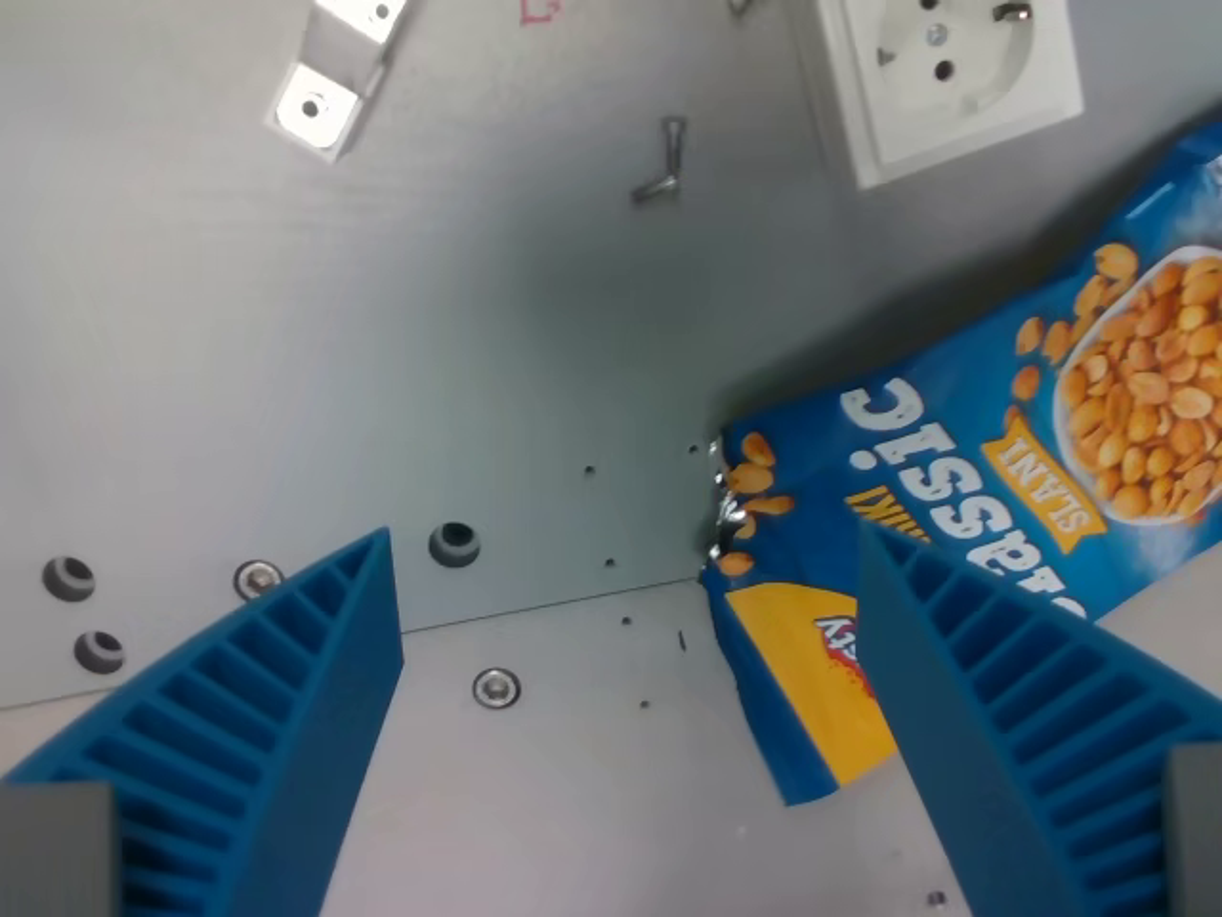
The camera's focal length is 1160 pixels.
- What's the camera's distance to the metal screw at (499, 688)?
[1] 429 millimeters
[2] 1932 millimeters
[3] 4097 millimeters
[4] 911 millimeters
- [1]
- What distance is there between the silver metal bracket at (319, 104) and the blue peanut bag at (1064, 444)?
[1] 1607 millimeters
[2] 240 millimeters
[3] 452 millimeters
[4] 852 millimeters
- [2]
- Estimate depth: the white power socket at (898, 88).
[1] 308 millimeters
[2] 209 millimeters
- [1]
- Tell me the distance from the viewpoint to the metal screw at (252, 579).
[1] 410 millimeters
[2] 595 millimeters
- [1]
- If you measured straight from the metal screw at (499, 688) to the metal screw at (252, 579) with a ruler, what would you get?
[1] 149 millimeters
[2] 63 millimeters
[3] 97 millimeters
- [3]
